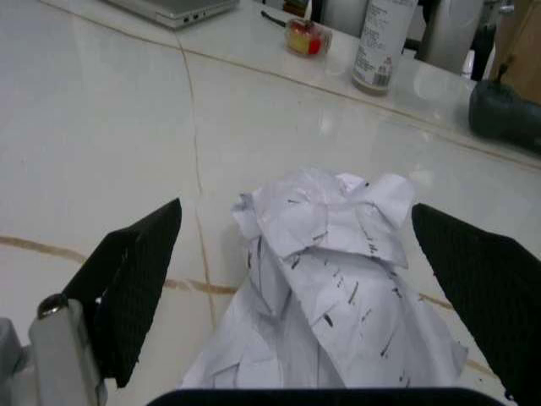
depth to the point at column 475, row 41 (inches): 22.8
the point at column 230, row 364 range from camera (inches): 5.3
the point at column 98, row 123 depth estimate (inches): 9.6
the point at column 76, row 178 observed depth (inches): 7.9
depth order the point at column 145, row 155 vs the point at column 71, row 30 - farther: point at column 71, row 30
